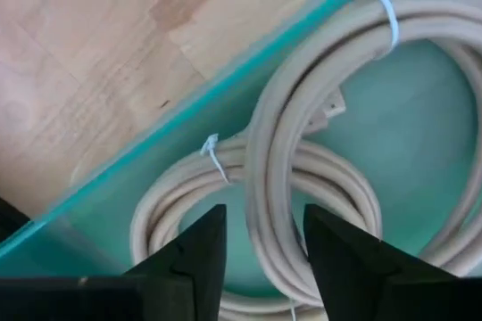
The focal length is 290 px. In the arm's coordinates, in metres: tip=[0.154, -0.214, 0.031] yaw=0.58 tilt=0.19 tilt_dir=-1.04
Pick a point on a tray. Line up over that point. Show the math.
Tray: at (413, 178)
Going straight down, the gripper lands at: (263, 213)
Offset right in the picture ≈ 0.077 m
Offset up in the picture ≈ -0.008 m (as if seen from straight overhead; perspective puts the point's pixel above the landing spot)
Picture right, in the arm's axes = (cos(yaw), sin(yaw)) = (cos(0.58), sin(0.58)) = (0.836, 0.548)
Picture up, in the arm's axes = (-sin(yaw), cos(yaw)) = (-0.548, 0.836)
Move = offset right · picture right + offset up · picture up = 0.077 · (0.836, 0.548) + (-0.008) · (-0.548, 0.836) = (0.069, 0.036) m
Target = tip + move = (0.154, -0.214) + (0.069, 0.036) = (0.223, -0.178) m
Length of the move = √(0.069² + 0.036²) = 0.078 m
Lined up already (within 0.02 m)? 0.078 ≥ 0.02, so no
